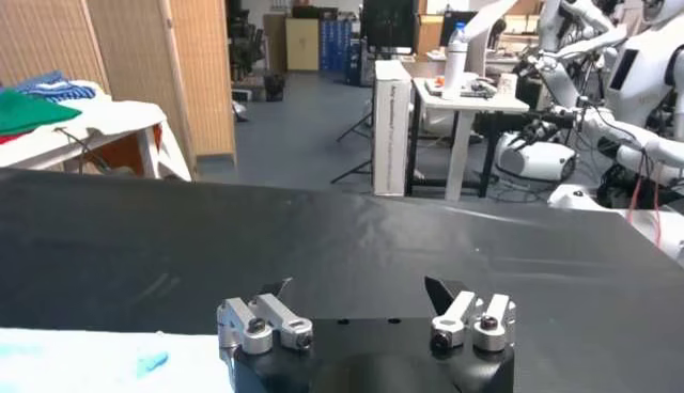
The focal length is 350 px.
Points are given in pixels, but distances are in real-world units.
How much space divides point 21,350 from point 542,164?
2.790 m

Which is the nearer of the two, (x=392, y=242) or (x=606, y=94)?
(x=392, y=242)

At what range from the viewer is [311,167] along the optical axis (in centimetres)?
280.3

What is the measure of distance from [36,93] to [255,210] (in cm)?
95.4

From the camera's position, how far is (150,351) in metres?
0.307

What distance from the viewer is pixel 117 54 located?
2.054m

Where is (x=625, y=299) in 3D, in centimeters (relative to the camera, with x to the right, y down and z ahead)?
(30.5, 10.6, 37.7)

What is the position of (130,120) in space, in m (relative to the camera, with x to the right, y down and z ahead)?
(-0.643, -0.247, 1.054)

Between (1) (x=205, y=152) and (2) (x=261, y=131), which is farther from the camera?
(2) (x=261, y=131)

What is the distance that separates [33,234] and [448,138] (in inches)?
129.53

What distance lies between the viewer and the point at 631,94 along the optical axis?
4.747ft

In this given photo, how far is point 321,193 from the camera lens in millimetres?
586

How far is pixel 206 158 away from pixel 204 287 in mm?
2740

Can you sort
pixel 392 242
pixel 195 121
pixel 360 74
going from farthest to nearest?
pixel 360 74 → pixel 195 121 → pixel 392 242

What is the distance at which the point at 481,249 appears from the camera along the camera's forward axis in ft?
1.490

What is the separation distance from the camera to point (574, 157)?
2515 millimetres

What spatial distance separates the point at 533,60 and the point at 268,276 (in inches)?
97.06

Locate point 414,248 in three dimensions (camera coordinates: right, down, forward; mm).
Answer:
(91, 60, 455)

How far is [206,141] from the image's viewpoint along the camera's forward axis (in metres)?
2.646

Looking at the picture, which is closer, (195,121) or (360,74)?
(195,121)

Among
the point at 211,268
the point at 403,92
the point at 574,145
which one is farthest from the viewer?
the point at 574,145

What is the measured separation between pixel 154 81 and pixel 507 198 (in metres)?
2.337

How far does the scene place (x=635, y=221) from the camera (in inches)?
59.93
